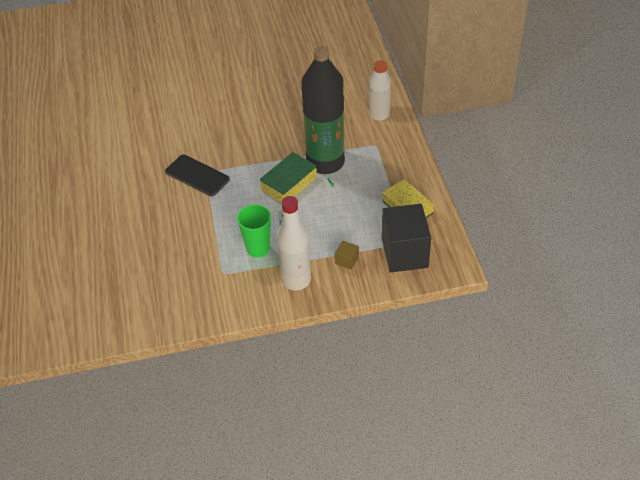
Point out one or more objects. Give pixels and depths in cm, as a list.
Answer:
- cup (255, 229): 183.5 cm
- phone (197, 175): 206.6 cm

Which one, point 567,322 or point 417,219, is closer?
point 417,219

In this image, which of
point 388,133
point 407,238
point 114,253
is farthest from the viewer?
point 388,133

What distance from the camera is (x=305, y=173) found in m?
2.018

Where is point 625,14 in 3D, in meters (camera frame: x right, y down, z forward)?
(1.280, -0.945, 3.865)

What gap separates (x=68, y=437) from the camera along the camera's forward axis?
266.6 cm

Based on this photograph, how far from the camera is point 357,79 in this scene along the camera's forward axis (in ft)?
7.463

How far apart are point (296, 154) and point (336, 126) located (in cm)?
13.4

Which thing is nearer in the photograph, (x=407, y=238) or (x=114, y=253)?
(x=407, y=238)

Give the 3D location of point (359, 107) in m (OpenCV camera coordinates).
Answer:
(0.095, -0.317, 2.208)

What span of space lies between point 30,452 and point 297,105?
1281 mm

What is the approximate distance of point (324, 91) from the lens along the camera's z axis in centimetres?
188.7

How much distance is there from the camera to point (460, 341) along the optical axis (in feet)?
9.304

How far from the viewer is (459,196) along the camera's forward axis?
3.227 meters

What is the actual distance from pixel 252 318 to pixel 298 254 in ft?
0.532

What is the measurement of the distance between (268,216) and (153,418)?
1.072 m

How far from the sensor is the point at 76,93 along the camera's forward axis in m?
2.275

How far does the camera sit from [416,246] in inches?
71.89
